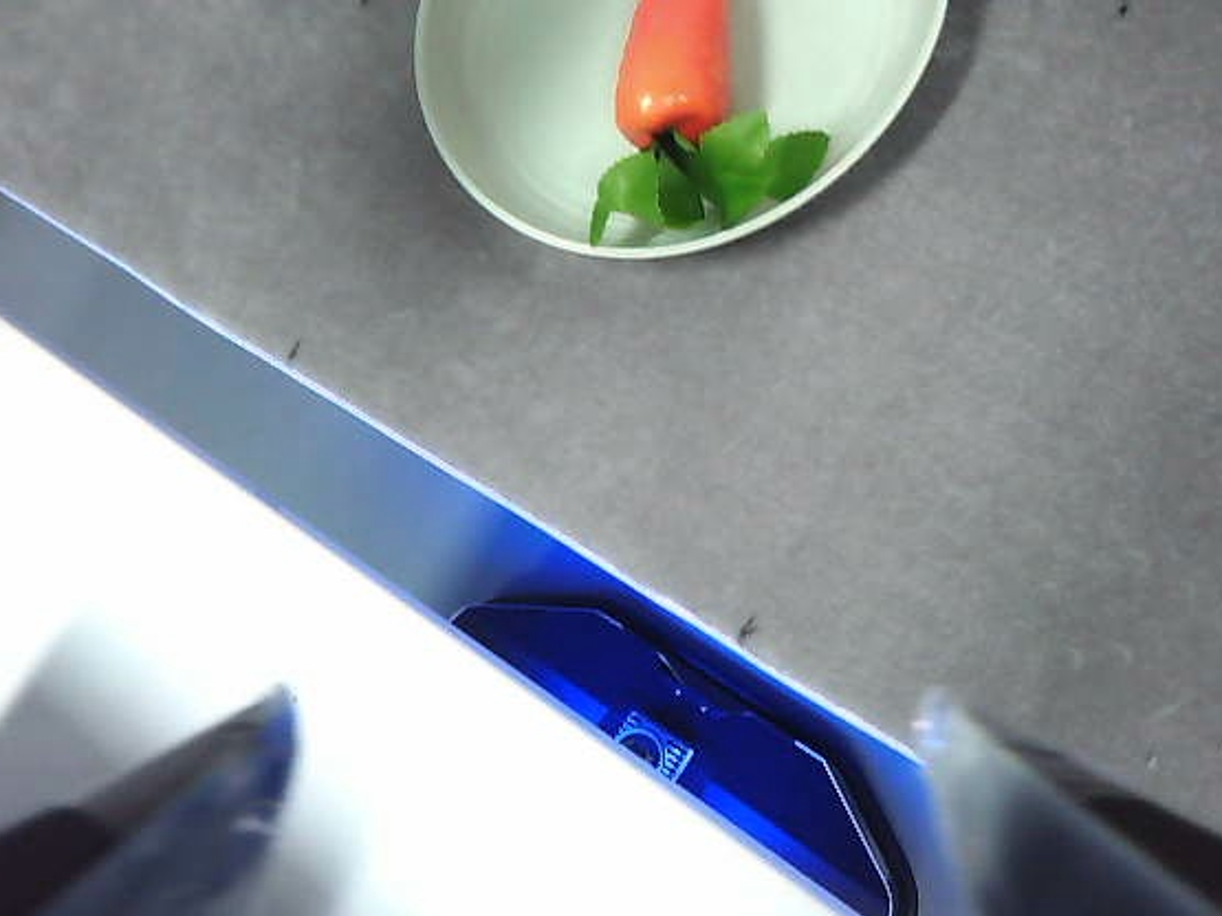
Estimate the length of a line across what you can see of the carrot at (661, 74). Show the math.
Physical span ≈ 3.9 cm
Edges: (619, 74), (729, 74)
Span in pixels = 729 - 619 = 110 px
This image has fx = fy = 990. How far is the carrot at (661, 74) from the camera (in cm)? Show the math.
Depth = focal length × physical span / span in pixels = 990 × 3.9 / 110 = 35.1 cm
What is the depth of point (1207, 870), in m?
0.087
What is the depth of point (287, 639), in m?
0.388
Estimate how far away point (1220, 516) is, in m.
0.305
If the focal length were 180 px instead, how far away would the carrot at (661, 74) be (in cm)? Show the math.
Depth = focal length × physical span / span in pixels = 180 × 3.9 / 110 = 6.4 cm
